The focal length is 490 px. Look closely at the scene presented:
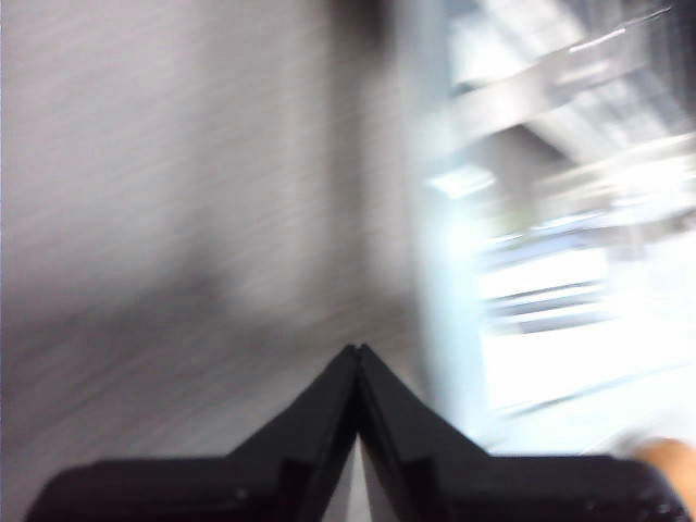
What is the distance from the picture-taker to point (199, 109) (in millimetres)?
144

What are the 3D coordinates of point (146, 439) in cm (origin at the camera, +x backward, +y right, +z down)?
(-11.9, -5.0, 4.3)

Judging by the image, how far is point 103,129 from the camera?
4.83 inches

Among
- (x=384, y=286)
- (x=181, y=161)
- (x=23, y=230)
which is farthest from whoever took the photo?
(x=384, y=286)

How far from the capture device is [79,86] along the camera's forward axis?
12.0cm

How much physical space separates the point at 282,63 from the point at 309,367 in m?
0.104

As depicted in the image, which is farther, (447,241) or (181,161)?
(447,241)

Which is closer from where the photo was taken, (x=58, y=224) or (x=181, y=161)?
(x=58, y=224)

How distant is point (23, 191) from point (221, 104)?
0.203ft

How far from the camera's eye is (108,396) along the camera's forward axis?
0.114 meters

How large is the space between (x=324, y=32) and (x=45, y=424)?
159mm

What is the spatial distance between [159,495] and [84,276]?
3.04 inches

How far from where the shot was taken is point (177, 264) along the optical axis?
13.1 cm

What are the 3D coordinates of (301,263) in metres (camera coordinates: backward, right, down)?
(-0.164, -0.018, 0.001)

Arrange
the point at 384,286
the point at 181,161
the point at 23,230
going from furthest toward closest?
the point at 384,286, the point at 181,161, the point at 23,230

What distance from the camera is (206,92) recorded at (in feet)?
0.481

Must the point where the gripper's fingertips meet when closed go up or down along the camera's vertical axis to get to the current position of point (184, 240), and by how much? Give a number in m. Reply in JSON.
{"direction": "up", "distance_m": 0.035}

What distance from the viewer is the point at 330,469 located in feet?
0.282

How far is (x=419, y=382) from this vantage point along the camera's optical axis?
202 mm

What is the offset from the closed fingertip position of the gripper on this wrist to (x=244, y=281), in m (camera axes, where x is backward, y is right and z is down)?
(-0.023, -0.034, -0.024)

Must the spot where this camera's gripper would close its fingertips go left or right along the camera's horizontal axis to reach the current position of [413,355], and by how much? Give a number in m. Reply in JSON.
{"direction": "right", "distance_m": 0.022}

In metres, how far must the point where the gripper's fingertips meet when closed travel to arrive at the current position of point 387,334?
0.069

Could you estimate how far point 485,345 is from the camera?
23.0cm

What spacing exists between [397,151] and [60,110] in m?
0.132

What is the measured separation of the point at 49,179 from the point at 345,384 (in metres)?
0.081

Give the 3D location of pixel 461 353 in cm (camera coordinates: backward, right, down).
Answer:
(-20.3, 4.3, 3.8)

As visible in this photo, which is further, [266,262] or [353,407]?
[266,262]
